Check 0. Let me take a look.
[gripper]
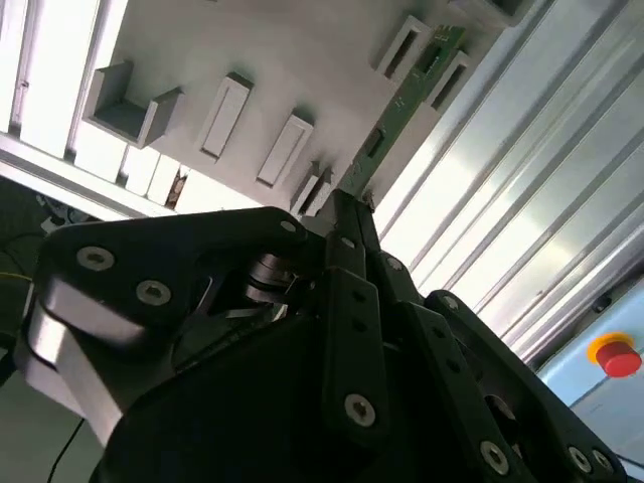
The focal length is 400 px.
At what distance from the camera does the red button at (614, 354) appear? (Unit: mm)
320 mm
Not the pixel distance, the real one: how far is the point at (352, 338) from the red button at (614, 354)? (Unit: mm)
341 mm
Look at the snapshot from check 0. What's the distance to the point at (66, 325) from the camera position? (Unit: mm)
71 mm
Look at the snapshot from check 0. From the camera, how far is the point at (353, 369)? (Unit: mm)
72 mm
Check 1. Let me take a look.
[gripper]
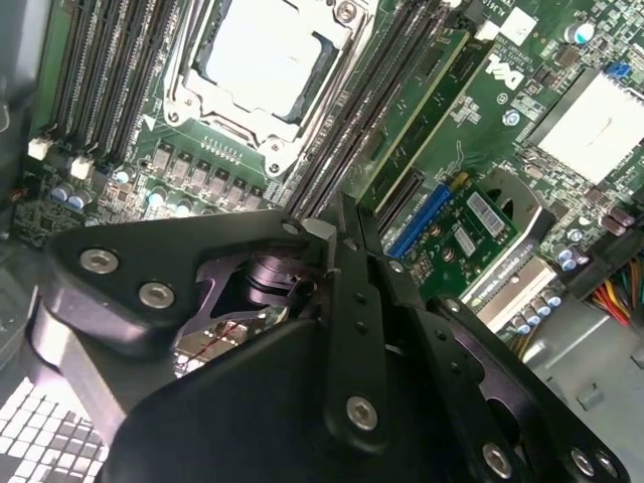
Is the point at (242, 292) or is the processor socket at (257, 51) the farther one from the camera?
the processor socket at (257, 51)
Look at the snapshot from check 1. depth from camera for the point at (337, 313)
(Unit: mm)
87 mm
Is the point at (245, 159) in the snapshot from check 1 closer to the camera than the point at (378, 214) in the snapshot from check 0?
yes
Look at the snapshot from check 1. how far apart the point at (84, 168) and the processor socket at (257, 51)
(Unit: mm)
102 mm
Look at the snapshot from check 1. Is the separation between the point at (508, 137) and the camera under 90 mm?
no
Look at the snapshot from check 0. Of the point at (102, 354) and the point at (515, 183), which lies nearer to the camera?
the point at (102, 354)
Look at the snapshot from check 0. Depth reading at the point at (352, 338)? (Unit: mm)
80 mm
